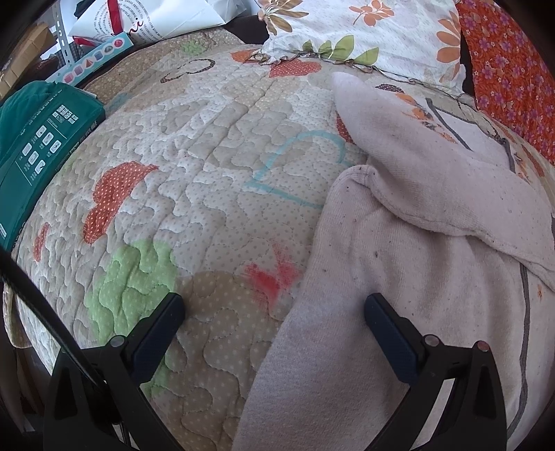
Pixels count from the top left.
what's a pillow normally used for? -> It's normally used to support your head while you sleep or rest.
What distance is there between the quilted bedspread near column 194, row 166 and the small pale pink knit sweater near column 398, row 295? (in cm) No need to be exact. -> Roughly 18 centimeters.
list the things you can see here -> A pale pinkish garment, a patterned quilt, floral and red patterned cushions, a teal box-like item, and black gripper fingers.
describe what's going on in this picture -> A gripper with black fingers is over a pale pinkish garment lying on a quilted bedspread with colourful patches, with cushions and some other items around the far edges.
